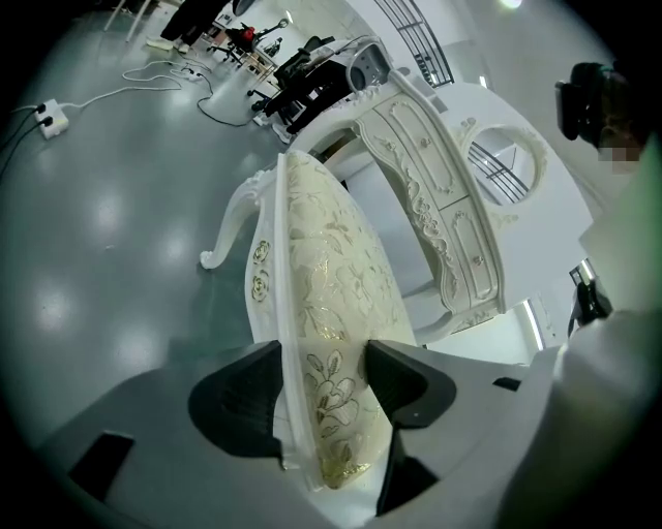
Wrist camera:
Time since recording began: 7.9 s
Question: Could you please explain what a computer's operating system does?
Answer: An operating system manages a computer's hardware and lets other programs run on it.

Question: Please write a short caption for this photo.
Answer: Robot gripper beside ornate white furniture

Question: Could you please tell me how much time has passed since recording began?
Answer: 7.9 s have passed since recording began.

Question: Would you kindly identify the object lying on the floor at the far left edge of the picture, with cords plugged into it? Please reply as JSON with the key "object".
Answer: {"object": "white power strip"}

Question: Checking: how far is the white dressing table at [433, 206] from my camera right now (inches)? Answer in JSON.
Answer: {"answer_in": 19.3}

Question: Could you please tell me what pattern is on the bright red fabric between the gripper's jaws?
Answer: It's cream, with a floral pattern.

